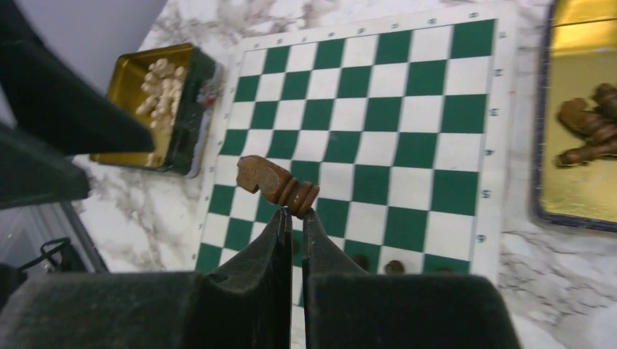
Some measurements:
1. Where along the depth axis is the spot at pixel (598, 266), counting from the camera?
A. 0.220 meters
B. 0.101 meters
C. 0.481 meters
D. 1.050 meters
A
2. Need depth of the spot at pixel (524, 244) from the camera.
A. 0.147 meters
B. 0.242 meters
B
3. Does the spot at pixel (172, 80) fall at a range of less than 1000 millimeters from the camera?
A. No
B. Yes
B
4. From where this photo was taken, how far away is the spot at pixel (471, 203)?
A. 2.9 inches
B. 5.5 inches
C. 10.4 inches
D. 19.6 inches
C
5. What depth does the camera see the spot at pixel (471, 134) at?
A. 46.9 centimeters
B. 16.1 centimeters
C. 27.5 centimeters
C
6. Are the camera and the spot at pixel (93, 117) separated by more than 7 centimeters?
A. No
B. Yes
B
